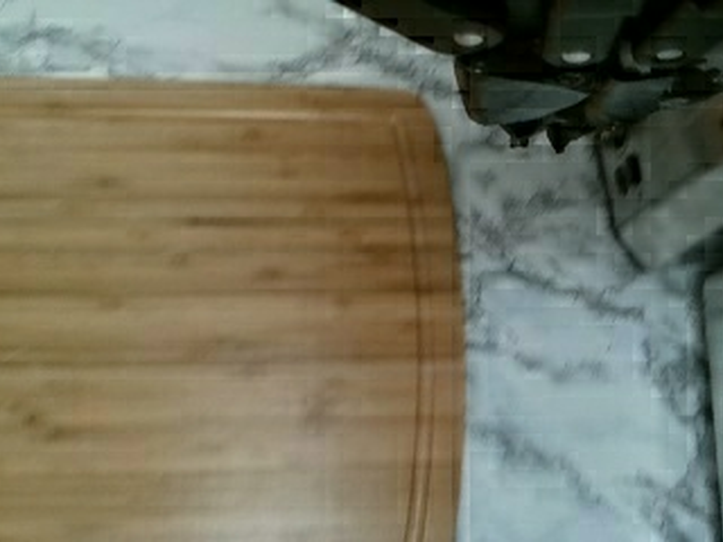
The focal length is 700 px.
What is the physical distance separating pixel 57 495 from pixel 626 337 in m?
0.316

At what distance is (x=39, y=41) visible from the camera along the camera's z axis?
17.16 inches

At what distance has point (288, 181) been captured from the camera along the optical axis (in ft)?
1.311

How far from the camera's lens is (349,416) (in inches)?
14.56

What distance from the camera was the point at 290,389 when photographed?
373 millimetres

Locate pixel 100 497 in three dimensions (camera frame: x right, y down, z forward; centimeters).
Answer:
(-12.8, 11.2, 35.8)

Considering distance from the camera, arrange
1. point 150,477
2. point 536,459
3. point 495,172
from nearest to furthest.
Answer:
point 150,477 → point 536,459 → point 495,172

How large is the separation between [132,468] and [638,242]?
29.0cm

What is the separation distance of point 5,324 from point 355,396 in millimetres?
184

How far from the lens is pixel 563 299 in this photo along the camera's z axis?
0.407 metres

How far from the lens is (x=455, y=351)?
380 millimetres

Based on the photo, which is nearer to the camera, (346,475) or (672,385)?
(346,475)

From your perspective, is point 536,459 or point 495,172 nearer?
point 536,459

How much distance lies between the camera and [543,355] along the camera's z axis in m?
0.399

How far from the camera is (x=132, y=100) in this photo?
0.408 metres

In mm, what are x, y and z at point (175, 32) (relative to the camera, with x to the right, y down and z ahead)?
(-114, -147, 439)

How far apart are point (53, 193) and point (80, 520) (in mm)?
172

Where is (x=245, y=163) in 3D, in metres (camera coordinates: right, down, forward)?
(-0.066, -0.061, 0.401)

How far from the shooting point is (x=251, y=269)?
387 mm

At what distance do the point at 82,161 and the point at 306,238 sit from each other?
0.425ft

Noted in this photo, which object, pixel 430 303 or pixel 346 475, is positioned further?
pixel 430 303

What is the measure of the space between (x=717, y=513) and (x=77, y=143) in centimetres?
41.2

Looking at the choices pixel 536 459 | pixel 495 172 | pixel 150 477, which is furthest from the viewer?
pixel 495 172
